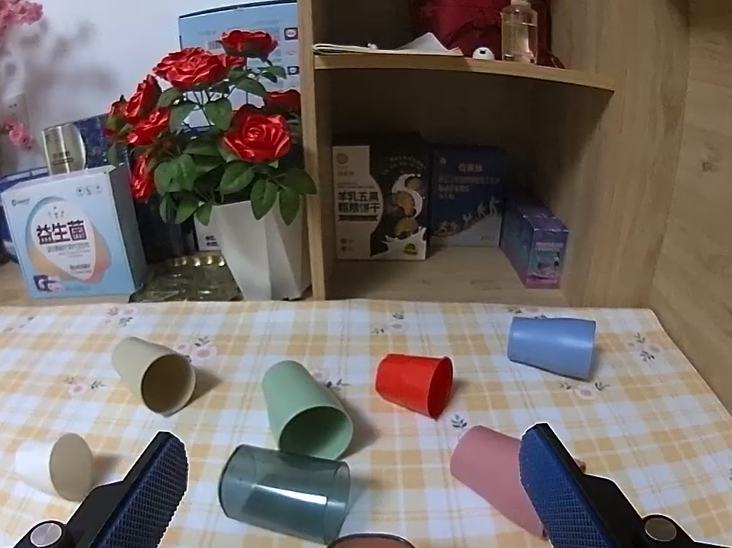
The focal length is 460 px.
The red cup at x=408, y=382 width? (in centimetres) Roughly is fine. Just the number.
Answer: 6
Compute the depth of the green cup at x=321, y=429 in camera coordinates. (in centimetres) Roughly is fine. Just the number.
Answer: 44
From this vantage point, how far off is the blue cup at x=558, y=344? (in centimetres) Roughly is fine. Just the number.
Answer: 50
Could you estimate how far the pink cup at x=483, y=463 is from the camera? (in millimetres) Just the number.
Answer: 359
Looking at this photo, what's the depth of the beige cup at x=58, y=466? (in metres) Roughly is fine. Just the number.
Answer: 0.35
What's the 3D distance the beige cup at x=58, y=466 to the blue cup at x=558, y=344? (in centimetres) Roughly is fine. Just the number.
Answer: 54
